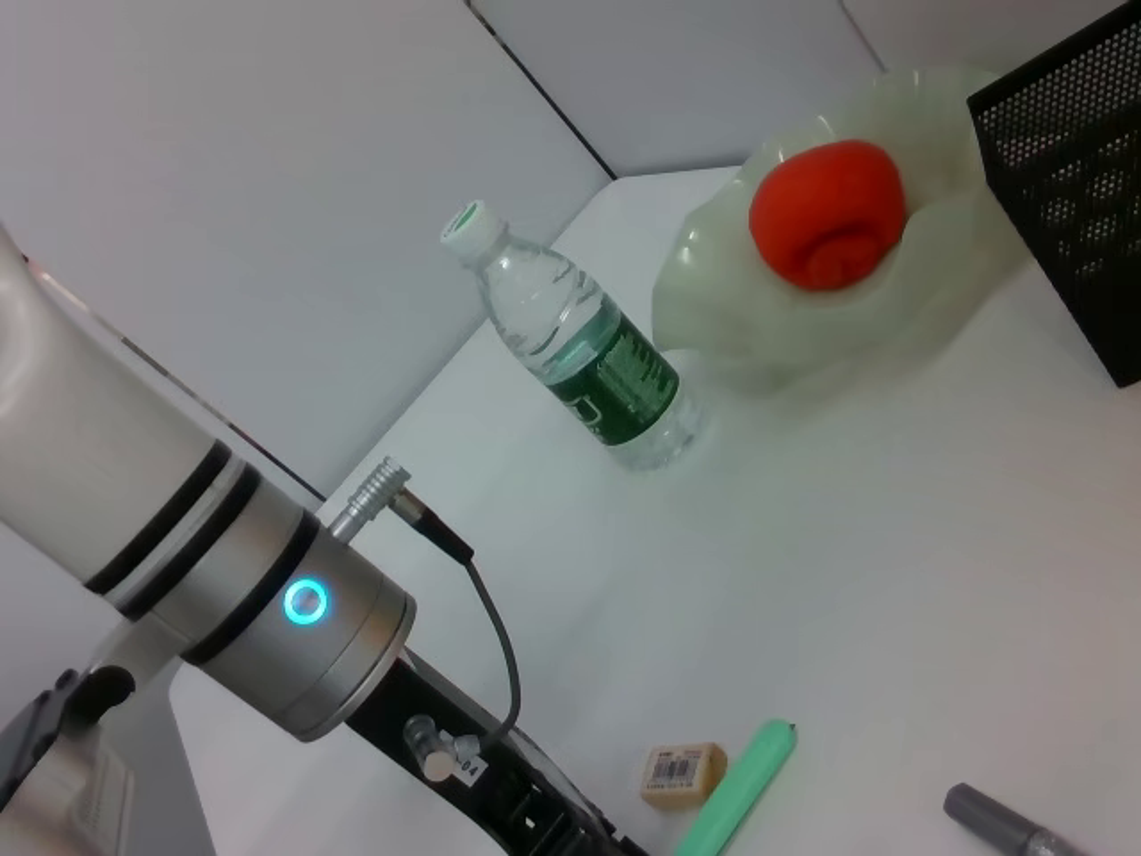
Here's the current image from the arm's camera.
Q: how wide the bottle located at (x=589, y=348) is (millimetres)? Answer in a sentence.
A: Edge to edge, the bottle located at (x=589, y=348) spans 59 millimeters.
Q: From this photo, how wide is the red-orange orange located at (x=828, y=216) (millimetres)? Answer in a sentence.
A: The span of the red-orange orange located at (x=828, y=216) from edge to edge is 83 millimeters.
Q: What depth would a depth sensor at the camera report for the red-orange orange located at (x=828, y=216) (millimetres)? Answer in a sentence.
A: By my estimate, the red-orange orange located at (x=828, y=216) is 591 millimeters from the camera.
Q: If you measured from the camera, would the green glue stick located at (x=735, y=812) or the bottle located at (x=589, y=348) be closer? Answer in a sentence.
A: Of the green glue stick located at (x=735, y=812) and the bottle located at (x=589, y=348), the lower depth value goes to the green glue stick.
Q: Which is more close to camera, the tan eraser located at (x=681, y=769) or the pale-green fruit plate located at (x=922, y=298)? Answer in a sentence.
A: From the camera's viewpoint, the closer of the tan eraser located at (x=681, y=769) and the pale-green fruit plate located at (x=922, y=298) is the tan eraser.
